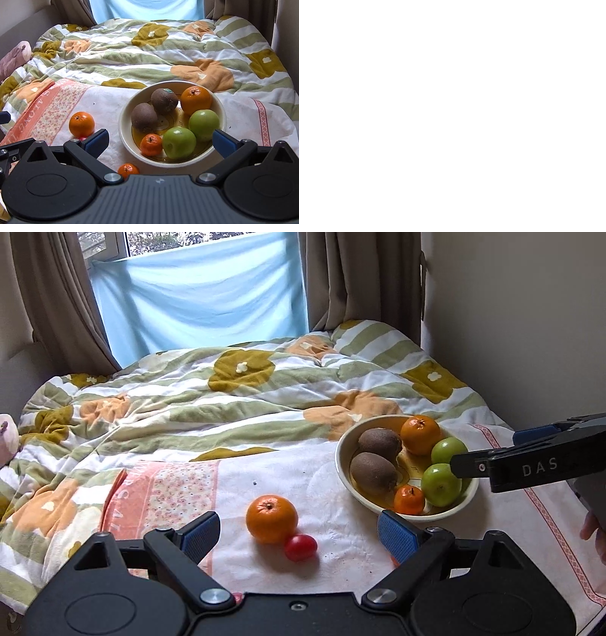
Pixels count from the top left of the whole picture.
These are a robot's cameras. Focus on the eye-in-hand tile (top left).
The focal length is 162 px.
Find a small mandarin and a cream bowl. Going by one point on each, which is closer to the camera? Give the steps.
Small mandarin: pixel (151, 144), depth: about 24.8 cm
Cream bowl: pixel (124, 132), depth: about 27.9 cm
Comparison: 24.8 < 27.9
Closer to the camera: small mandarin
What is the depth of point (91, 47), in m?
1.006
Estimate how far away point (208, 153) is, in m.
0.222
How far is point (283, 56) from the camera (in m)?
0.896
